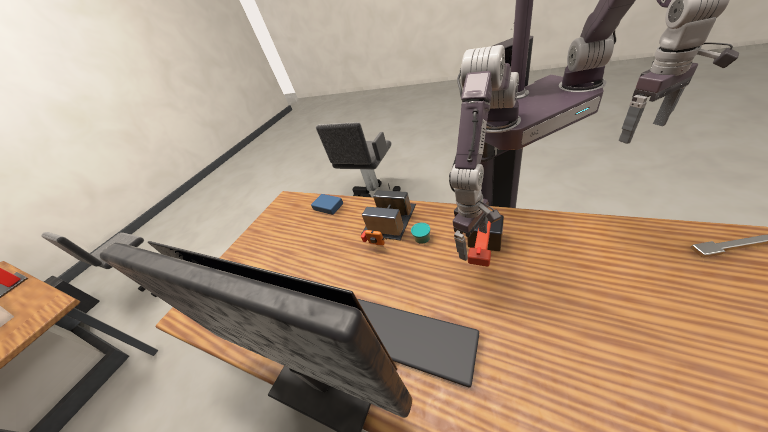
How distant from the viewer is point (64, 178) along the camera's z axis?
288.2cm

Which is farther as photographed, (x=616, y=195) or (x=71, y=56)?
(x=71, y=56)

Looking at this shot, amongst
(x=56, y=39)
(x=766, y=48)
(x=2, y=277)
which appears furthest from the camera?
(x=766, y=48)

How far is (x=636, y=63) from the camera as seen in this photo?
350.9 centimetres

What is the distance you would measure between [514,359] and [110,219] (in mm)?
4437

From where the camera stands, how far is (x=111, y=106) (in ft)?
10.367

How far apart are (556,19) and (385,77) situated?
8.831ft

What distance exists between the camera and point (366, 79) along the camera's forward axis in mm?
5202

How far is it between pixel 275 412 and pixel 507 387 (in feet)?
4.578

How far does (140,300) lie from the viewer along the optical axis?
8.033 ft

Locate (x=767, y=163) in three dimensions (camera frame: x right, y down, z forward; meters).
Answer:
(2.760, -0.378, 1.942)

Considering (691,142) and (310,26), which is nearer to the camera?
(691,142)

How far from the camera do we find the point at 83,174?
3.006m

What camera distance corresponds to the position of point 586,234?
0.983 metres

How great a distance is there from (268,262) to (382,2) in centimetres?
466.2

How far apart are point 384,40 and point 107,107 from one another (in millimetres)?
3939

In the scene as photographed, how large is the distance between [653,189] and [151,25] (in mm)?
5613

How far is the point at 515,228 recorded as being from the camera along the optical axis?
1.077 meters

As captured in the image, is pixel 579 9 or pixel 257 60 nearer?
pixel 579 9

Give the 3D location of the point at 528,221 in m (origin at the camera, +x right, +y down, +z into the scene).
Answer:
(0.582, 0.022, 1.087)

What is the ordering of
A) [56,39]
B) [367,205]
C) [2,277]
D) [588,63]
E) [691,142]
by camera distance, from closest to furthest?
[588,63]
[367,205]
[2,277]
[691,142]
[56,39]

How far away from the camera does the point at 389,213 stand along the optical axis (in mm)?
1123

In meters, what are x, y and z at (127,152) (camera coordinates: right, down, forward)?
(-3.164, -0.783, 3.329)
